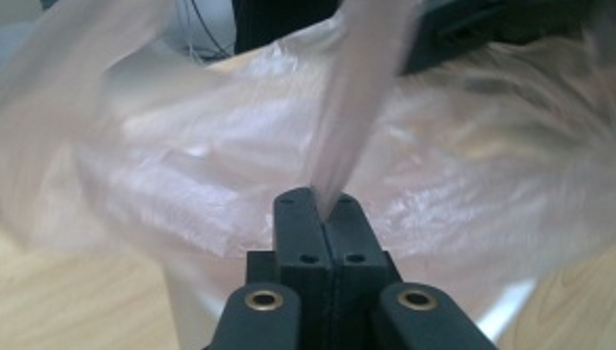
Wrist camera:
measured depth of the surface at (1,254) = 31.6 cm
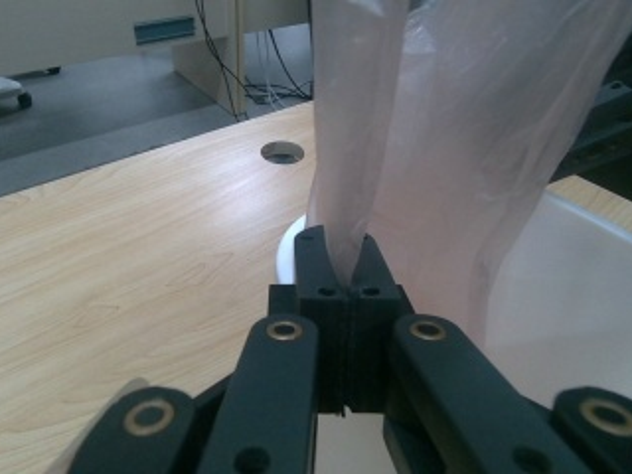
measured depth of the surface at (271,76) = 187.1 cm
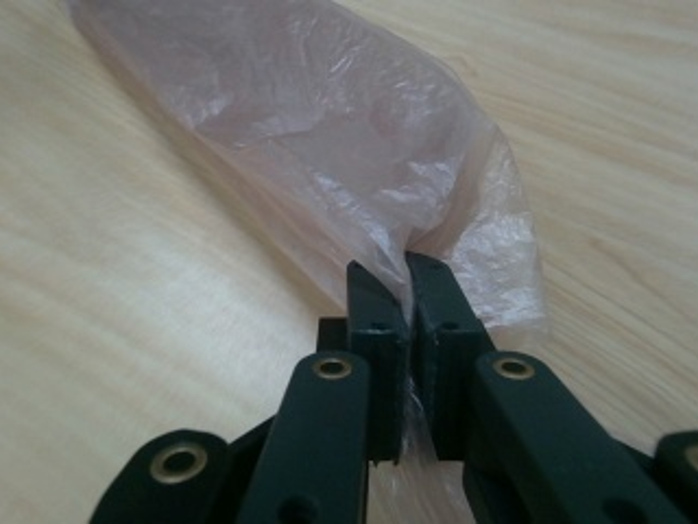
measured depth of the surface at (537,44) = 20.5 cm
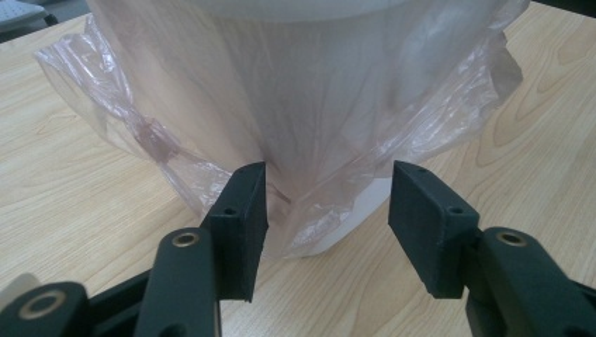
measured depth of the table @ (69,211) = 20.4 cm
